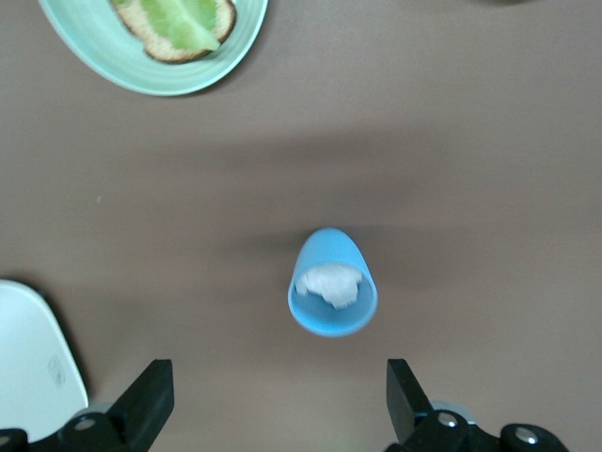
Operator: How far away from the viewer does the spot at column 229, row 259 sit?
[a] 67.5 cm
[b] 42.8 cm
[c] 106.3 cm
Robot: b
Operator: Which is more close to camera, the spot at column 232, row 76 or the spot at column 150, row 305?
[a] the spot at column 232, row 76
[b] the spot at column 150, row 305
Robot: a
Operator: closer one? the spot at column 317, row 201 / the spot at column 494, row 392
[a] the spot at column 317, row 201
[b] the spot at column 494, row 392
Robot: a
Operator: Depth to the spot at column 464, row 365, please.
[a] 48.1 cm
[b] 22.9 cm
[c] 211.2 cm
[d] 100.8 cm
Robot: a
